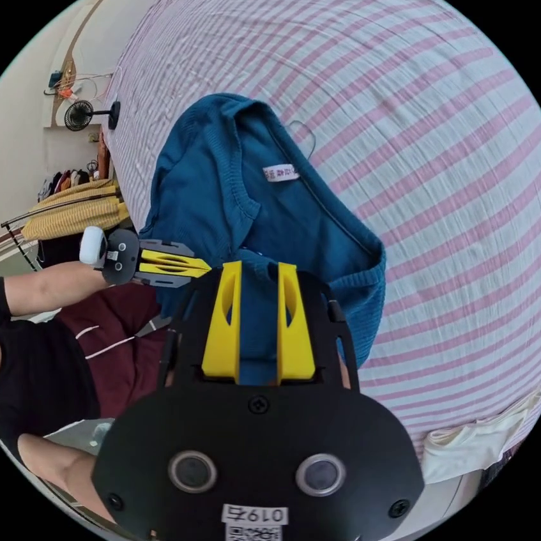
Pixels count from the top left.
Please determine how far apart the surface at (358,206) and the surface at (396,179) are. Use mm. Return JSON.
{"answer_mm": 43}
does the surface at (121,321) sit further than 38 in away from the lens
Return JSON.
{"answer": false}
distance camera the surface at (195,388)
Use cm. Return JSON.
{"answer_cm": 4.7}
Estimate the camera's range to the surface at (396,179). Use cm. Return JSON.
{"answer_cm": 11.9}
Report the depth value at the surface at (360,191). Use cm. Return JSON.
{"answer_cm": 14.1}
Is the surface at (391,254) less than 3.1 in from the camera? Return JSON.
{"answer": false}
